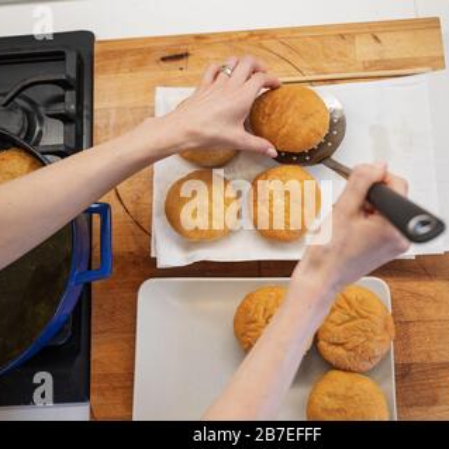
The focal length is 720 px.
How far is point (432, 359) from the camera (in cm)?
89.9
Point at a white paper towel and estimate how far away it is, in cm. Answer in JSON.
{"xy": [366, 140], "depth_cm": 94.8}
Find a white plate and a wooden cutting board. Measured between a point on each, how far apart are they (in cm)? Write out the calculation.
White plate: pixel (213, 348), depth ≈ 92.0 cm
Wooden cutting board: pixel (410, 280), depth ≈ 92.0 cm
Gap in the image plane ≈ 26.5 cm
Depth gap = 92.0 - 92.0 = 0.0 cm
Straight-line distance = √(gap in the image plane² + depth gap²) = √(26.5² + 0.0²) = 26.5 cm
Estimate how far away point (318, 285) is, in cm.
70.7
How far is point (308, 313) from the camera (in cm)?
70.4
